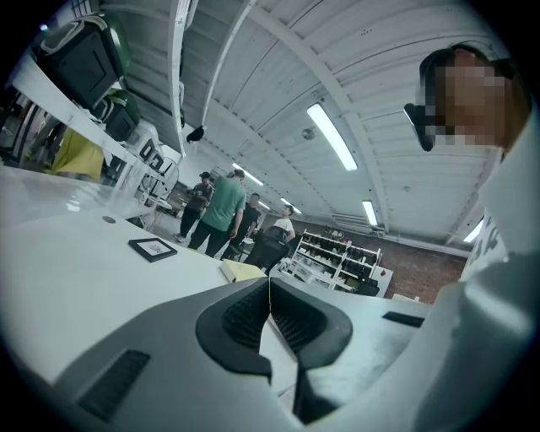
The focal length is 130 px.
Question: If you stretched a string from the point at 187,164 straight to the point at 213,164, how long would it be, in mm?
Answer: 950 mm.

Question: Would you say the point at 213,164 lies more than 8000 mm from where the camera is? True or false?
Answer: False.

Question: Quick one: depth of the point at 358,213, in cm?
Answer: 366.9 cm.

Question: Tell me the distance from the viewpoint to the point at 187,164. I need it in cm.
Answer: 408.5 cm.

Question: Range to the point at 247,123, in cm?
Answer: 238.5 cm.

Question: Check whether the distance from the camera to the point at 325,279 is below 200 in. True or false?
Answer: True.

